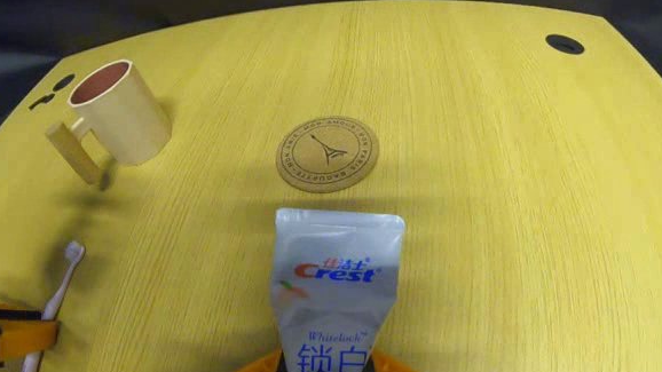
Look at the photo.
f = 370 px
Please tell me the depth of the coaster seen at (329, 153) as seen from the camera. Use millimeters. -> approx. 312 mm
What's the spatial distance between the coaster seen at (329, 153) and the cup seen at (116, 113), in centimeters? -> approx. 20.4 cm
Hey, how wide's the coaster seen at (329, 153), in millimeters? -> approx. 85 mm
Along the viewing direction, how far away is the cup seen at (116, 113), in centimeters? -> approx. 29.8 cm
